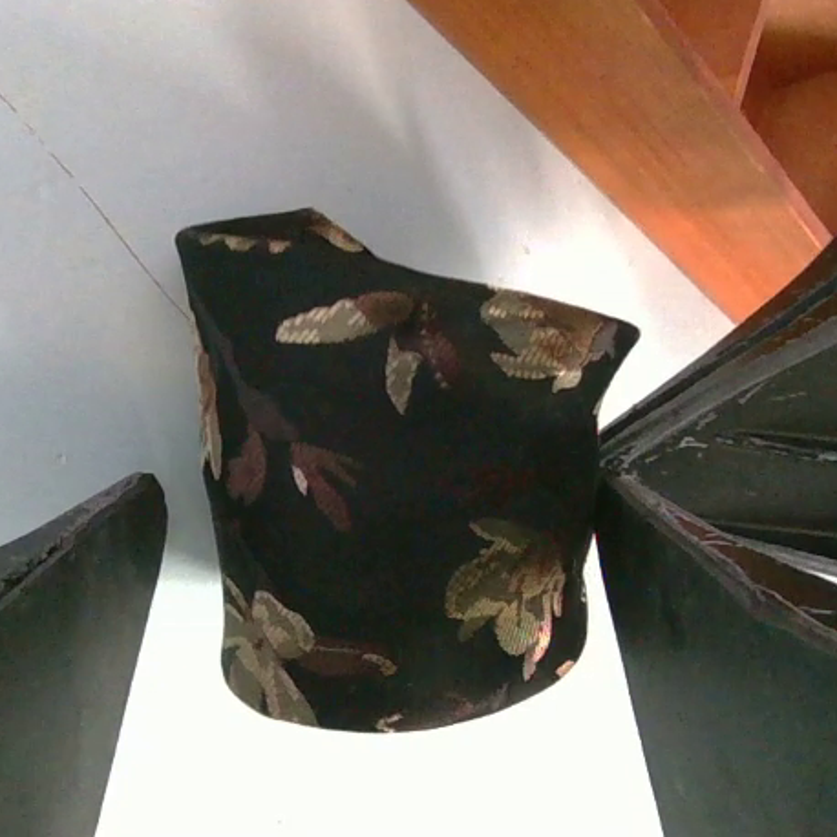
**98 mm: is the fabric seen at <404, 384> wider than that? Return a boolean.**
false

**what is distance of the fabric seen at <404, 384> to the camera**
It's 12.0 cm away.

